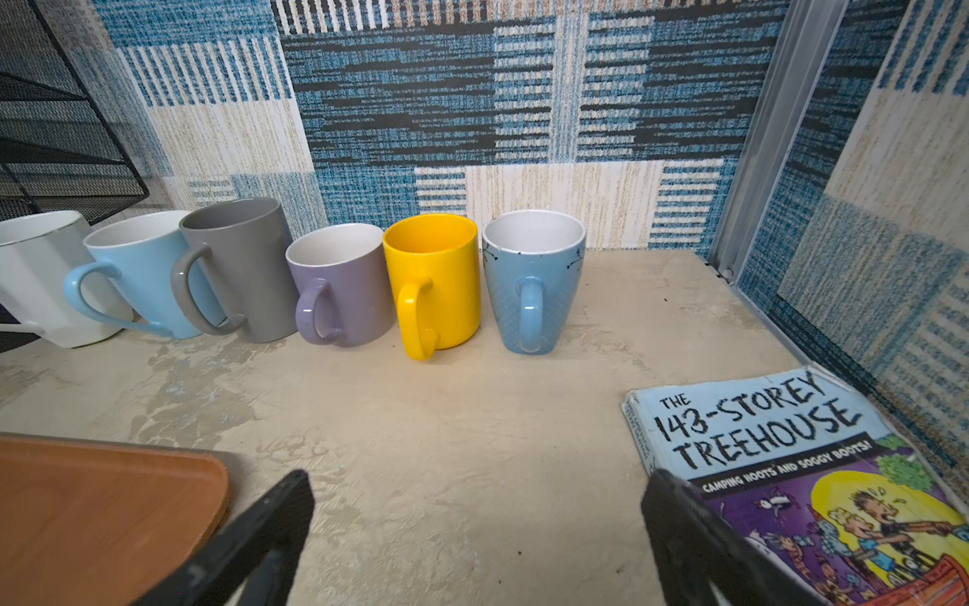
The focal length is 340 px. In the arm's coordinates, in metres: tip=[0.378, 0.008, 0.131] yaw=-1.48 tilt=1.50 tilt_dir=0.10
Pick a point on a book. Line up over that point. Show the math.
Book: at (775, 435)
Going straight down, the gripper lands: below the picture
Error right in the picture ≈ 0.177 m
Error up in the picture ≈ 0.079 m
Picture right, in the arm's axes = (cos(yaw), sin(yaw)) = (cos(-1.48), sin(-1.48)) = (0.091, -0.996)
Picture up, in the arm's axes = (-sin(yaw), cos(yaw)) = (0.996, 0.091)
Move = error right × picture right + error up × picture up = 0.177 × (0.091, -0.996) + 0.079 × (0.996, 0.091) = (0.095, -0.169) m
New position = tip + move = (0.378, 0.008) + (0.095, -0.169) = (0.473, -0.161) m
Length of the move = √(0.095² + (-0.169)²) = 0.194 m
Already lined up (within 0.02 m)? 0.194 ≥ 0.02, so no
